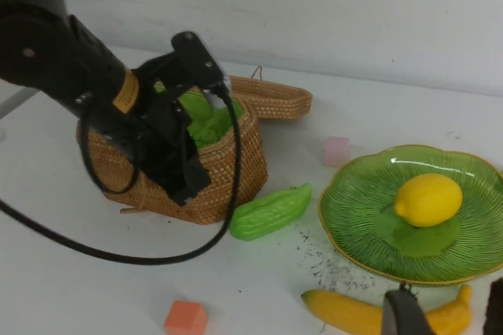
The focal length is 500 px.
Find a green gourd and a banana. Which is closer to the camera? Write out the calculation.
Green gourd: at (262, 215), depth ≈ 66.8 cm
Banana: at (350, 315), depth ≈ 54.2 cm
Depths: 54.2 < 66.8
Closer: banana
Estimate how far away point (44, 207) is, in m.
0.82
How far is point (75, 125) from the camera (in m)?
1.00
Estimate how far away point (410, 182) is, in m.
0.63
